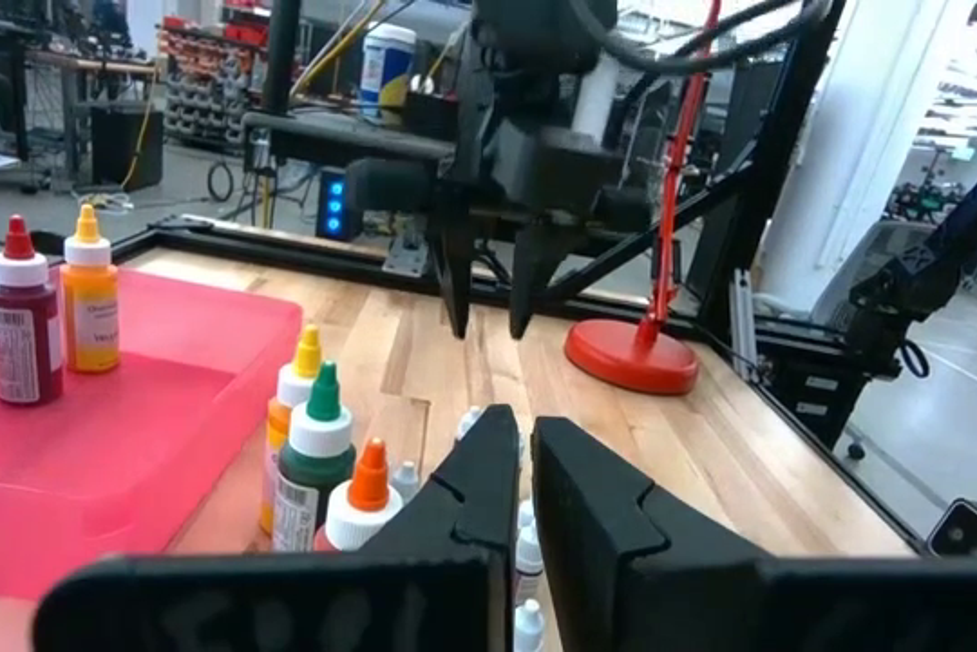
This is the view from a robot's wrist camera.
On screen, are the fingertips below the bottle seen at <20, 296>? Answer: yes
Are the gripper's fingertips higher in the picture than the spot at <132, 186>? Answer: no
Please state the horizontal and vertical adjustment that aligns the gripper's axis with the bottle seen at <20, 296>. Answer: left by 300 millimeters / down by 49 millimeters
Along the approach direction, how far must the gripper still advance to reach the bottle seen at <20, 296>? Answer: 254 millimeters
